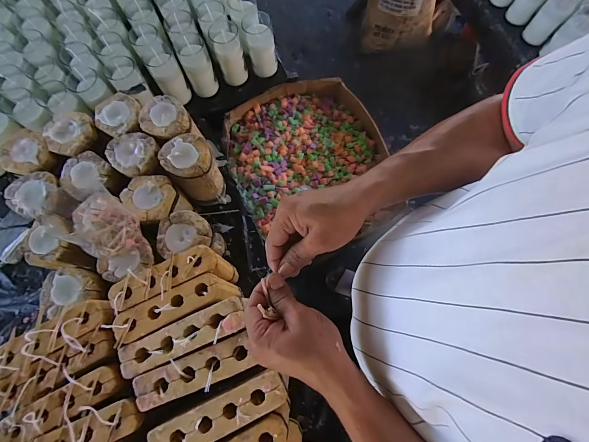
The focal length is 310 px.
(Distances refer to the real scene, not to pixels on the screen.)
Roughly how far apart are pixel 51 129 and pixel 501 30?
1.15 m

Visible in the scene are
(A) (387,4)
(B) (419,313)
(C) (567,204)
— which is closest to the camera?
(C) (567,204)

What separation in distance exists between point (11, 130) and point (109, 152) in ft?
0.93

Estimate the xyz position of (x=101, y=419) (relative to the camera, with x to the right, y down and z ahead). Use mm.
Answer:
(-257, 264, 408)

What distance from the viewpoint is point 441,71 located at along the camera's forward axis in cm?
157.2

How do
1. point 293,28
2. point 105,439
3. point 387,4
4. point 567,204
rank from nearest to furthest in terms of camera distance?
point 567,204 < point 105,439 < point 387,4 < point 293,28

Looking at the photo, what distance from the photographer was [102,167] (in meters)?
0.57

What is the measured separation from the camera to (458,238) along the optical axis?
9.82 inches

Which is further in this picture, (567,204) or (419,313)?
(419,313)

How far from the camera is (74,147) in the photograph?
582mm

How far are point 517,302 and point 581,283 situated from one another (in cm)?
3.6

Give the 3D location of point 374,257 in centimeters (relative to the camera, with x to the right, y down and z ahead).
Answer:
(9.5, 4.4, 36.5)

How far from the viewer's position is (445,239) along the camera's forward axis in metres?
0.26

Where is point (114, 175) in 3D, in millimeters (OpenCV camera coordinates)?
(-336, -84, 572)

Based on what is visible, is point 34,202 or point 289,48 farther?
point 289,48

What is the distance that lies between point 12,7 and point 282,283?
944 millimetres

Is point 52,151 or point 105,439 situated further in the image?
point 52,151

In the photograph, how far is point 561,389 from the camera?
0.16 meters

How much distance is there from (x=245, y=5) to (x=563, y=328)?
0.81 m

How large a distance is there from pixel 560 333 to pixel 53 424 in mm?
566

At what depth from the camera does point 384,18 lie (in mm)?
1463

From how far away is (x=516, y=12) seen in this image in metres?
0.85

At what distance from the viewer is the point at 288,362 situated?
0.946 feet
